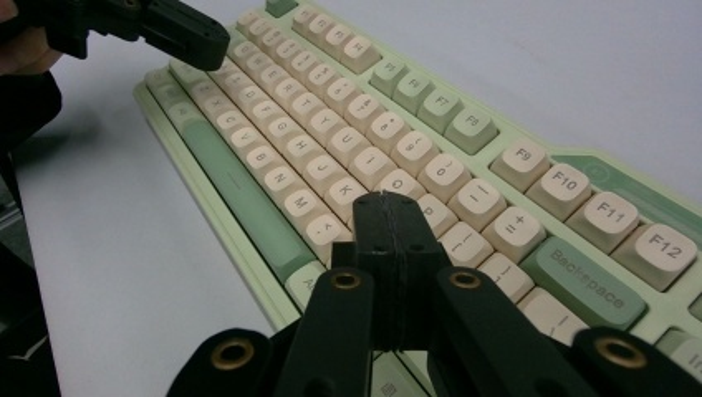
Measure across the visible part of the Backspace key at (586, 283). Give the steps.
Actual size ≈ 1.7 cm
Opposite edges: (569, 307), (598, 267)
Apparent size = √((598 − 569)² + (307 − 267)²) = 49 px
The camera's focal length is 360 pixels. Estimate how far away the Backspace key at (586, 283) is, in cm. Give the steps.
Distance = focal length × actual size ÷ apparent size = 360 × 1.7 ÷ 49 = 12.5 cm
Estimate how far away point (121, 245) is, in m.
0.202
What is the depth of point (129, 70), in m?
0.303
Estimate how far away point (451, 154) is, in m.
0.159
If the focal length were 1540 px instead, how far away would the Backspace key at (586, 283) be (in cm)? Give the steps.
Distance = focal length × actual size ÷ apparent size = 1540 × 1.7 ÷ 49 = 53.4 cm
